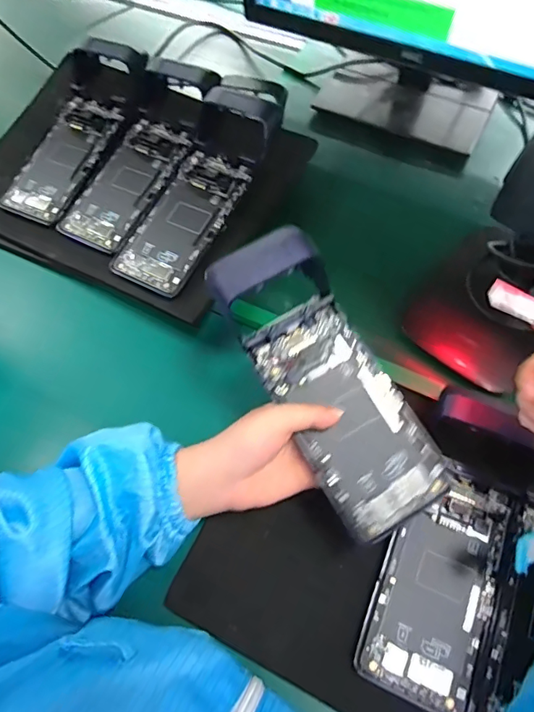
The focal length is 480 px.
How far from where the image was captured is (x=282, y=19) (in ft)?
1.968

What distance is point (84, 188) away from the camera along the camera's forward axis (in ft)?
1.665

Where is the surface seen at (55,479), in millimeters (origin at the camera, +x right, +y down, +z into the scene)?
(-149, 87, 336)

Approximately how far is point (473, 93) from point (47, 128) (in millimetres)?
548

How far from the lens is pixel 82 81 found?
1.803ft

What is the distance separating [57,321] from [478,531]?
562 mm

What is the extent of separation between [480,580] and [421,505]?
81 millimetres

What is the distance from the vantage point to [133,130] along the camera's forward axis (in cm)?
52.5

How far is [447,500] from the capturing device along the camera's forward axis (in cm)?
37.1

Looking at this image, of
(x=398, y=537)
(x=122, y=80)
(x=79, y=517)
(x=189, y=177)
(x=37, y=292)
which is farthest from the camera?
(x=37, y=292)

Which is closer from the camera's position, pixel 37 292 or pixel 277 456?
pixel 277 456

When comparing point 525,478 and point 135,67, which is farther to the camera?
point 135,67

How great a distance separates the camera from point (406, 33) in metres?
0.542

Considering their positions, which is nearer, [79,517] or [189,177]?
[79,517]

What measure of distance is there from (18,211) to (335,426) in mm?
416

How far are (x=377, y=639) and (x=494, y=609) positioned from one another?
88 mm

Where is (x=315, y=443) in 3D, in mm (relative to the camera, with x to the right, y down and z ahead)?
(34, 62, 337)

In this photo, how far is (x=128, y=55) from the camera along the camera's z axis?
0.518 meters

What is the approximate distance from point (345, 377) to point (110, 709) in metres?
0.237

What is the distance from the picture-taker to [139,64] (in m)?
0.522

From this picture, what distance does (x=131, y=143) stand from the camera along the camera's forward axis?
51.7 centimetres

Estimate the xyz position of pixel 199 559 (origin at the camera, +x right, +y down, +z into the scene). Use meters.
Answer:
(-0.053, 0.159, 0.372)

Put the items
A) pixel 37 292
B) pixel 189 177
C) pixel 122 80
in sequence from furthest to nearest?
pixel 37 292, pixel 122 80, pixel 189 177
